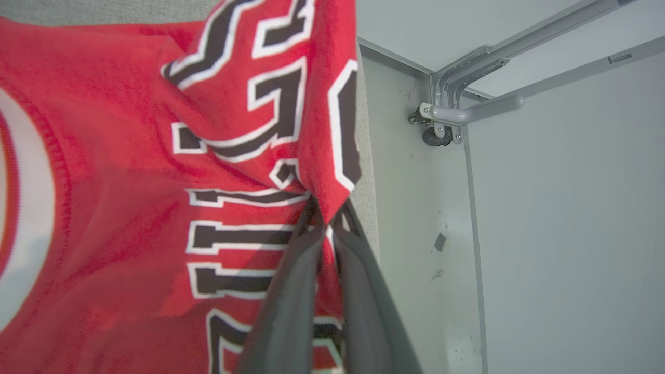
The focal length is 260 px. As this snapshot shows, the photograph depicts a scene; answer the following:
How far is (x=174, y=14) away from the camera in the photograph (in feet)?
0.513
